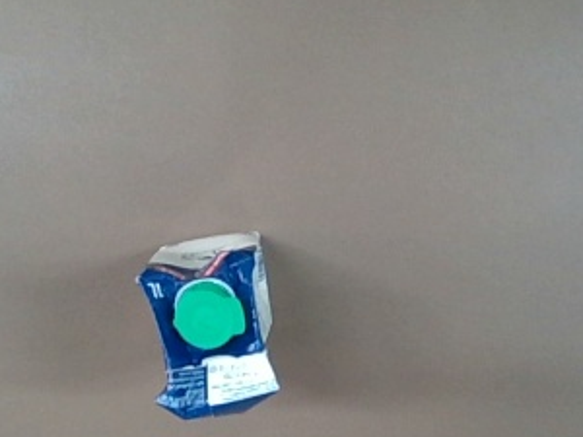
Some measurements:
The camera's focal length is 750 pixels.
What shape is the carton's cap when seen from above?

Roughly round

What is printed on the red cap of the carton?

The cap is green, not red.

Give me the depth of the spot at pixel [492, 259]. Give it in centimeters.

56.3 centimeters

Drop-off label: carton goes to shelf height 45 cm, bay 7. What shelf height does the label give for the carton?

45 cm

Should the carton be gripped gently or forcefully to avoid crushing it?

Gently

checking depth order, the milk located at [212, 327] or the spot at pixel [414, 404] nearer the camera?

the milk located at [212, 327]

